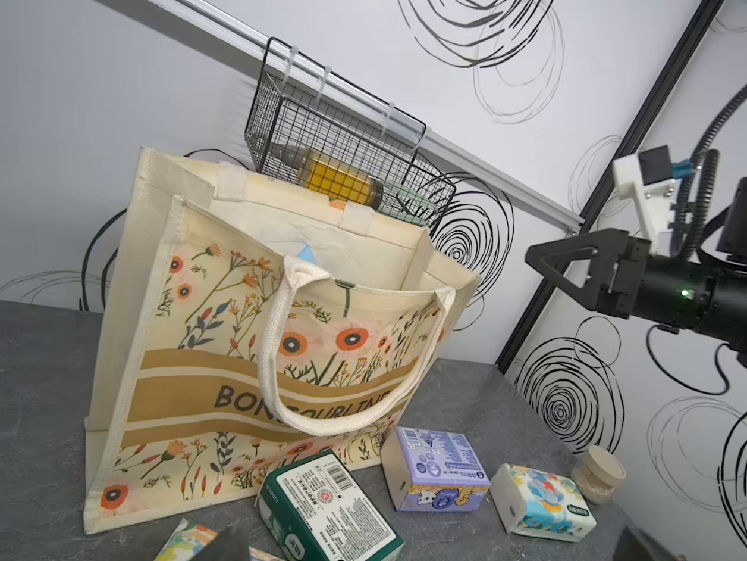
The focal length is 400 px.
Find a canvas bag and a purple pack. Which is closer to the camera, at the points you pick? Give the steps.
Canvas bag: pixel (261, 360), depth ~ 30.7 cm
Purple pack: pixel (435, 474), depth ~ 54.1 cm
Comparison: 30.7 < 54.1
Answer: canvas bag
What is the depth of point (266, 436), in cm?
43.2
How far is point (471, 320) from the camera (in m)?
1.03
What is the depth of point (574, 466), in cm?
85.0
